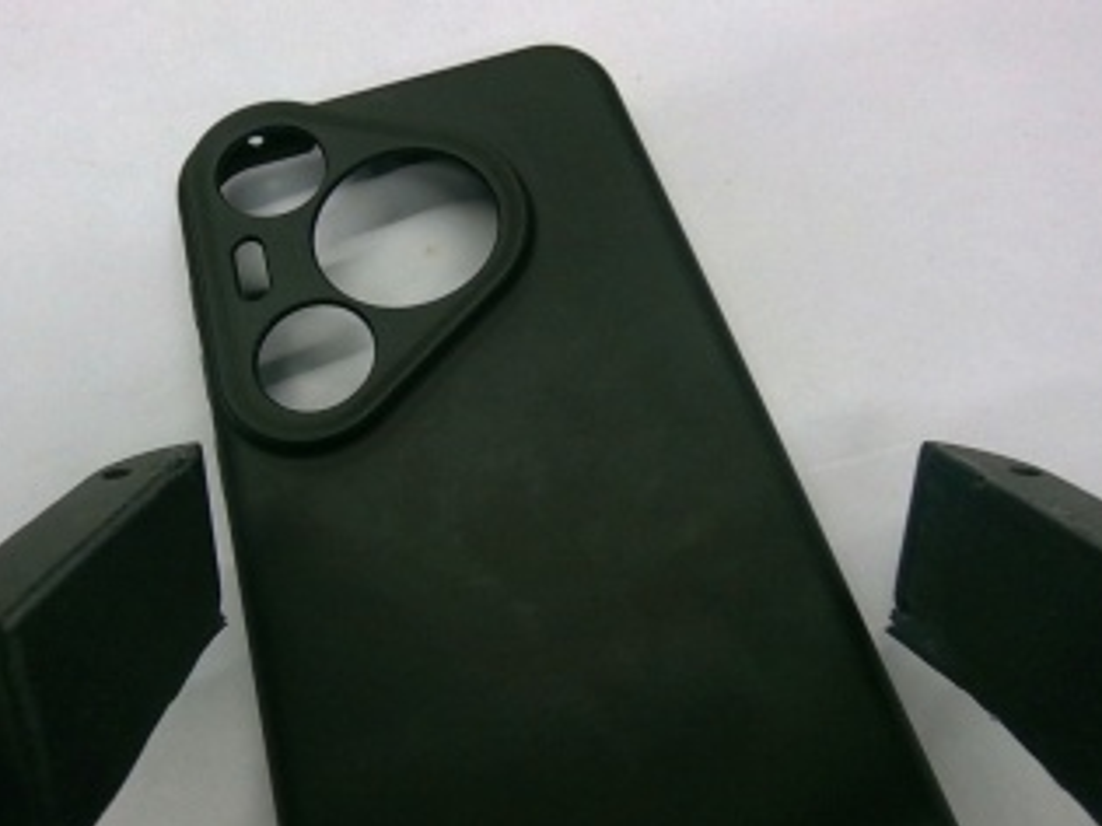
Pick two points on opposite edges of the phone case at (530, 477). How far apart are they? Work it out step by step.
Physical size ~ 8.1 cm
Endpoints: (234, 527), (779, 437)
Size in pixels = sqrt((779 - 234)**2 + (527 - 437)**2) = 552 px
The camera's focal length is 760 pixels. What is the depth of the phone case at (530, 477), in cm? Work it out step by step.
Depth = focal length * physical size / size in pixels = 760 * 8.1 / 552 = 11.2 cm
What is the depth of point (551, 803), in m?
0.10
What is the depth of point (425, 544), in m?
0.11
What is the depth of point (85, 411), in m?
0.12
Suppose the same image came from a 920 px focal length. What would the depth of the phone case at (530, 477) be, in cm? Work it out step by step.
Depth = focal length * physical size / size in pixels = 920 * 8.1 / 552 = 13.5 cm
